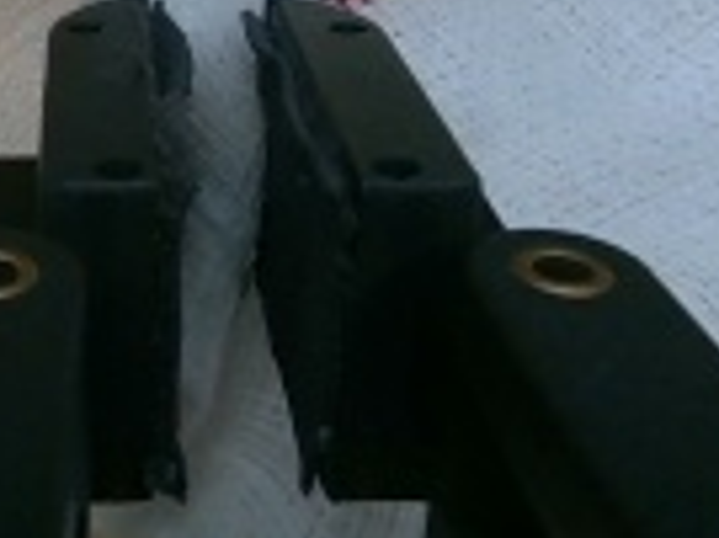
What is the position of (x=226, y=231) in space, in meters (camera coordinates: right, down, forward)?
(-0.012, -0.003, 0.100)

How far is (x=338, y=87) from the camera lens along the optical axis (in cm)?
9.0

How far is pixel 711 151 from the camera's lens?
0.379 ft

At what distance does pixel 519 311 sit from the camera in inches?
2.90

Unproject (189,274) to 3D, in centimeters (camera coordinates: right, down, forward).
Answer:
(-1.5, 0.0, 9.9)

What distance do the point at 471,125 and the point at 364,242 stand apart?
1.34 inches

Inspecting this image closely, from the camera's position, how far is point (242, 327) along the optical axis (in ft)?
0.327

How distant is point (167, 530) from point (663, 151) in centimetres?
5.7

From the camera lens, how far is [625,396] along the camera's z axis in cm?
6.8

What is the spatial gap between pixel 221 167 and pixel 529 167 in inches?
1.14

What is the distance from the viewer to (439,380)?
0.278 ft

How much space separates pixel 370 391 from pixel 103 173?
0.080 ft

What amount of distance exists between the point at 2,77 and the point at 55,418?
68mm

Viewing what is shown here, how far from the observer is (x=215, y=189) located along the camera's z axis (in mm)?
101

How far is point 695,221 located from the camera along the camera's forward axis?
11.3cm

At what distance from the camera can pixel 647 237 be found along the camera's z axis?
11.1 cm

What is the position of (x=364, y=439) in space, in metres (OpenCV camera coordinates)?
(0.000, 0.012, 0.087)

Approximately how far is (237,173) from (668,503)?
52mm
